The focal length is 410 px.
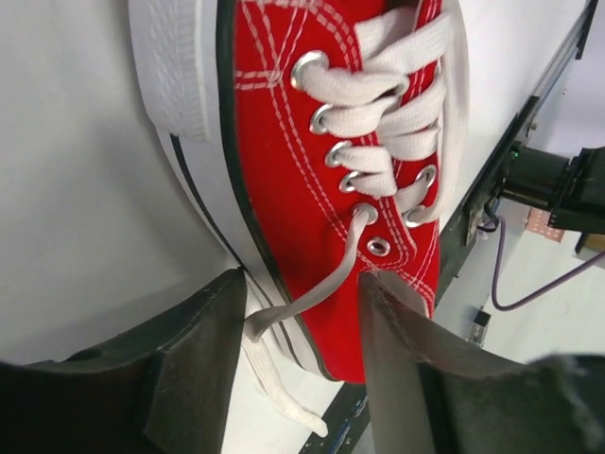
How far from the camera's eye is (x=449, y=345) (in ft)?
0.261

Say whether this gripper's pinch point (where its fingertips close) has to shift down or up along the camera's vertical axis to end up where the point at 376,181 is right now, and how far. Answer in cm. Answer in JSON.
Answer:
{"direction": "up", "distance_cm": 3.3}

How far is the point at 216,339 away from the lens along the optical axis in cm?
10.6

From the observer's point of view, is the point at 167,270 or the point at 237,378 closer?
the point at 167,270

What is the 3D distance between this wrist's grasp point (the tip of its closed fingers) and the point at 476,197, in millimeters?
329

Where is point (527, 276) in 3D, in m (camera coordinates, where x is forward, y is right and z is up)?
(2.588, 1.452, -0.321)

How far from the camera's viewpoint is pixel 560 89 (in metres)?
0.603

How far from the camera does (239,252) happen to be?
0.429 ft

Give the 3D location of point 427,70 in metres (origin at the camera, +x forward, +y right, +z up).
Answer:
(0.110, 0.034, 0.042)

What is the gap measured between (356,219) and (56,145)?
0.280ft

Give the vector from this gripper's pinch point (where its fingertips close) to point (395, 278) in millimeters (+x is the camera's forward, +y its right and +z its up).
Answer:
(4, 35, -1)

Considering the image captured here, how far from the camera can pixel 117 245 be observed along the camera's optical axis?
0.116 m

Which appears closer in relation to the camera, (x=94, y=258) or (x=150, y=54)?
(x=150, y=54)

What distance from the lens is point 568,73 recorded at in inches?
24.18

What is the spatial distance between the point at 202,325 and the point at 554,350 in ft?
9.017

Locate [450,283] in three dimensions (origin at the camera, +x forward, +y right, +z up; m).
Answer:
(0.501, 0.184, -0.070)

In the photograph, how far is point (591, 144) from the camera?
2.276 ft

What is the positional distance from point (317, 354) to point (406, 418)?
0.115 metres

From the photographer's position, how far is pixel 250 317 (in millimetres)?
157

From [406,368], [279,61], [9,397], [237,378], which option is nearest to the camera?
[9,397]

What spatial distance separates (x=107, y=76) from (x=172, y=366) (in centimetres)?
6.8

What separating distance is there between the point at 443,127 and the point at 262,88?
0.062m

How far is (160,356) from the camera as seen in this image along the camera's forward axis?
0.073 m

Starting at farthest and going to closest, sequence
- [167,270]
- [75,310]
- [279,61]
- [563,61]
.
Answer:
1. [563,61]
2. [167,270]
3. [75,310]
4. [279,61]

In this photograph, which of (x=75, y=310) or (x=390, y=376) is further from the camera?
(x=75, y=310)

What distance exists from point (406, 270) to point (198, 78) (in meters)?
0.106

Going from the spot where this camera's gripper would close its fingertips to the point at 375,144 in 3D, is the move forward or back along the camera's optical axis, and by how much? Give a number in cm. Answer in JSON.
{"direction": "back", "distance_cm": 2.8}
